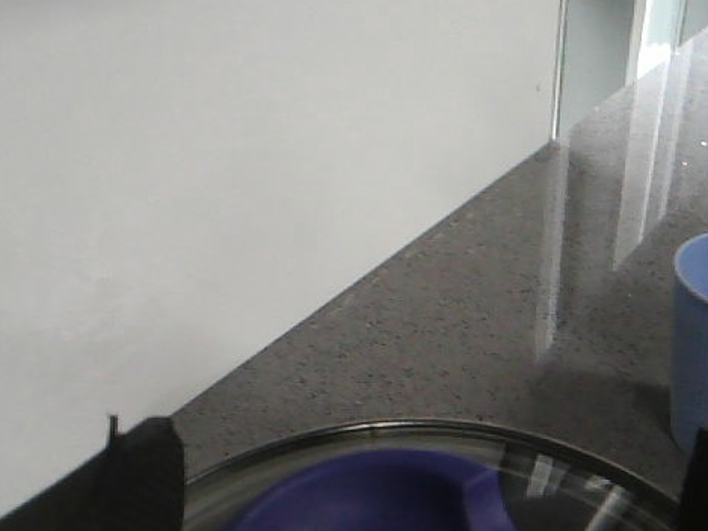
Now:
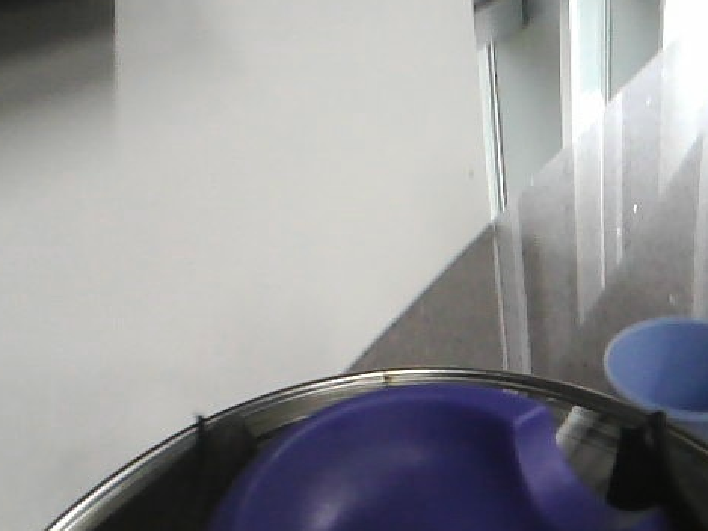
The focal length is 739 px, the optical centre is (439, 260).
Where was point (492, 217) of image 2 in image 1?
[551, 137]
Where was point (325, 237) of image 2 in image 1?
[384, 115]
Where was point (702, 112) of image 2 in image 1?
out of view
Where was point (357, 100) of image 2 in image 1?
out of view
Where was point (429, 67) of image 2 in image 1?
out of view
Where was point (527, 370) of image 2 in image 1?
[575, 281]
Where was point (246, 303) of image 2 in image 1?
[298, 166]
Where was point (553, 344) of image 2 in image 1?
[604, 261]
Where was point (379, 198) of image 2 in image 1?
[443, 87]
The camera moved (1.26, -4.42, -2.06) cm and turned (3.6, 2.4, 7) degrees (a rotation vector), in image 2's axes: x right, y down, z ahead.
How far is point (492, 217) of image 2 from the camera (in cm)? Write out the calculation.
Same point in image 1: (551, 137)
Lens distortion: small
Corrected for the turn = (551, 137) rotated by (-3.6, -2.4, -7) degrees = (506, 174)
Parallax in y = 174 − 217 = -43 px
Pixels from centre = 174 − 260 = -86 px
Depth = (focal length × move down − pixels from centre × move ahead) / parallax = (739 × (-4.42) − (-86) × (-2.06)) / (-43) = (-3266.38 − 177.16) / (-43) = -3443.54 / (-43) = 80.1 cm
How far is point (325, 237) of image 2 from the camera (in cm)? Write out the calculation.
Same point in image 1: (384, 115)
Lens distortion: small
Corrected for the turn = (384, 115) rotated by (-3.6, -2.4, -7) degrees = (339, 172)
Parallax in y = 172 − 237 = -65 px
Pixels from centre = 172 − 260 = -88 px
Depth = (focal length × move down − pixels from centre × move ahead) / parallax = (739 × (-4.42) − (-88) × (-2.06)) / (-65) = (-3266.38 − 181.28) / (-65) = -3447.66 / (-65) = 53.0 cm
